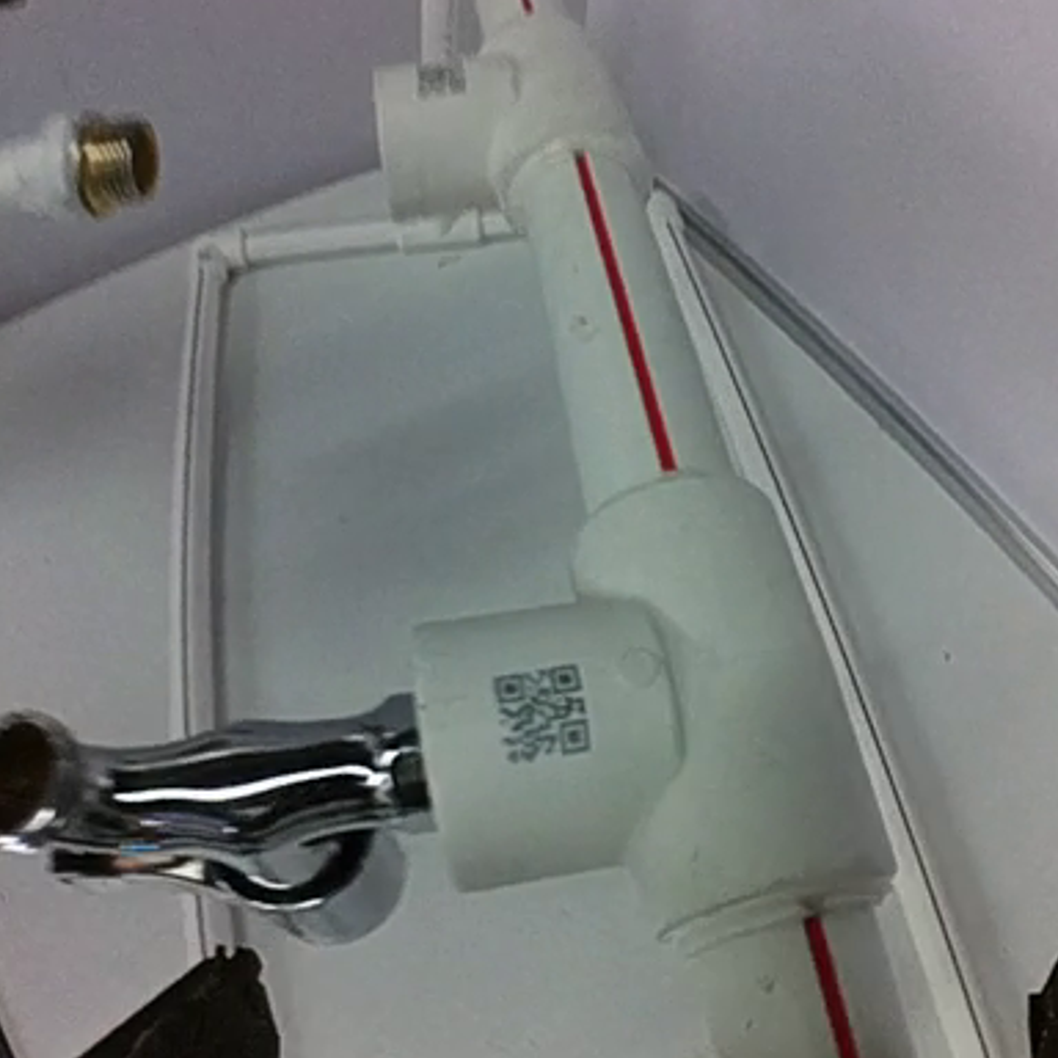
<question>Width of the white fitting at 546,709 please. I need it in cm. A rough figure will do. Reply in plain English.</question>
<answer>A grasp on the white fitting at 546,709 requires a jaw opening of about 3 cm.</answer>
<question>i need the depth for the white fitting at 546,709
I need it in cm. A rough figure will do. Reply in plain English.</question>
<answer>From the viewpoint of this photo, the white fitting at 546,709 is 11 cm away.</answer>
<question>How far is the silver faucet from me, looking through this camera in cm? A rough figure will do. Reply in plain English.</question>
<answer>As far as I can tell, the silver faucet is 12 cm from the camera.</answer>
